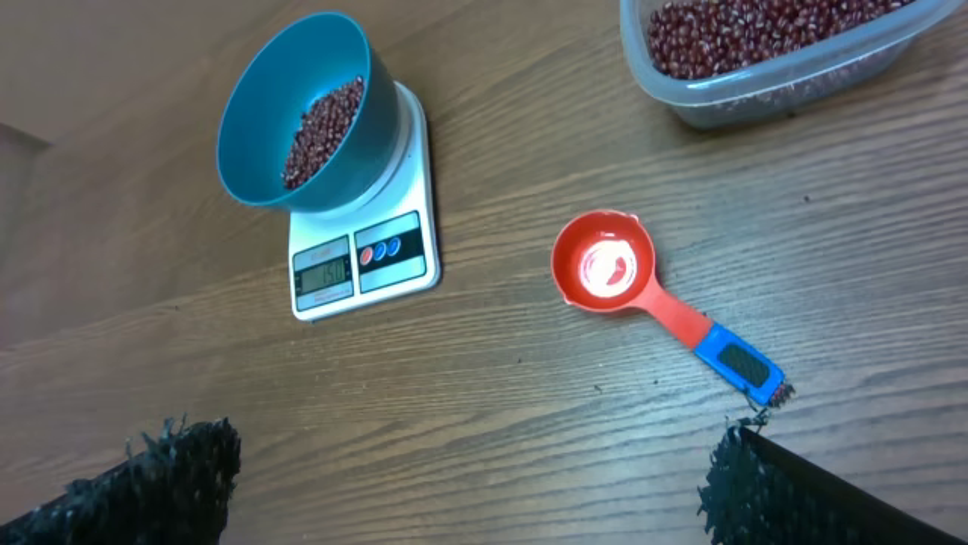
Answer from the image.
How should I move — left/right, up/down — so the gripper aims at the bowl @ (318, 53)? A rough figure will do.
15 cm to the left and 7 cm up to line up with the bowl @ (318, 53).

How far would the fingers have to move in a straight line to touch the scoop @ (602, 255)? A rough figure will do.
Distance is 24 cm.

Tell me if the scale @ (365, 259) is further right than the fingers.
No

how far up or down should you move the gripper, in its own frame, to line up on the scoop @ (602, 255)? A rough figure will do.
The up/down move of the end effector in its own frame that lines it up with the scoop @ (602, 255) is 5 cm down.

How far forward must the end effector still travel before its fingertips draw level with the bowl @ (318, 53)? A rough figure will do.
I'd say 40 cm.

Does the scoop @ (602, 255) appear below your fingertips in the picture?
No.

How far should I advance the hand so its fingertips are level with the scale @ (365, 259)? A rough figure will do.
The scale @ (365, 259) is 31 cm ahead.

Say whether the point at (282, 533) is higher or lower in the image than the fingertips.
In the image, the point at (282, 533) appears lower than the fingertips.

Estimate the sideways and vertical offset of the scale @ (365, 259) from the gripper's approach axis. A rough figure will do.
To center the scale @ (365, 259) on the tool axis, the gripper moves 10 cm to the left and 9 cm down.

